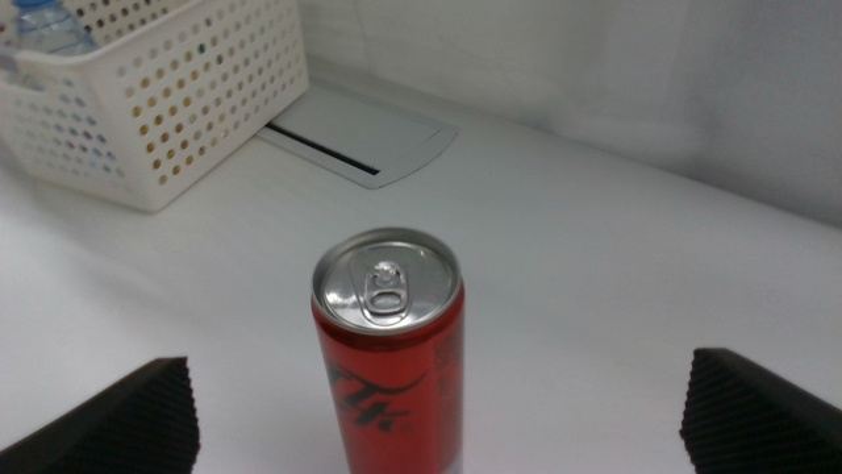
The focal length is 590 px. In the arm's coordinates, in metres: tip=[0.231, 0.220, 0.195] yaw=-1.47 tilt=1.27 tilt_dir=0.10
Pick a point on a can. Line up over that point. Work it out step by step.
Can: at (388, 349)
Going straight down, the gripper lands: below the image
Error right in the image ≈ -0.017 m
Error up in the image ≈ 0.055 m
Image right, in the arm's axes = (cos(yaw), sin(yaw)) = (cos(-1.47), sin(-1.47)) = (0.101, -0.995)
Image up, in the arm's axes = (-sin(yaw), cos(yaw)) = (0.995, 0.101)
Move = error right · image right + error up · image up = -0.017 · (0.101, -0.995) + 0.055 · (0.995, 0.101) = (0.053, 0.022) m
New position = tip + move = (0.231, 0.220) + (0.053, 0.022) = (0.284, 0.242) m
Distance to move = √(0.053² + 0.022²) = 0.057 m
Lined up already (within 0.02 m)? 0.057 ≥ 0.02, so no
